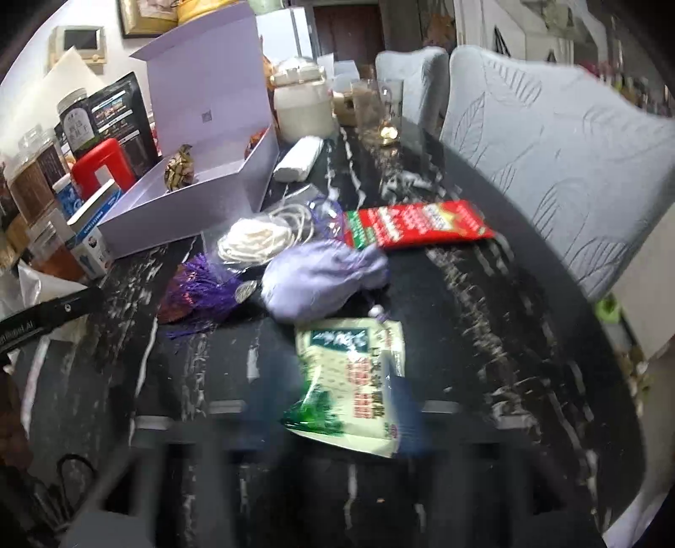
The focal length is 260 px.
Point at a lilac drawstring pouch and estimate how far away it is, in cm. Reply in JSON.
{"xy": [310, 280], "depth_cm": 14.3}
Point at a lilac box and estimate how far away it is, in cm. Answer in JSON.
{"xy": [193, 86], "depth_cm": 29.5}
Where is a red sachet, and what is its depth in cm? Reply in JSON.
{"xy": [406, 225], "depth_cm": 20.1}
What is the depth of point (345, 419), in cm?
11.8
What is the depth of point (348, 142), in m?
0.392
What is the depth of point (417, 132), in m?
0.417
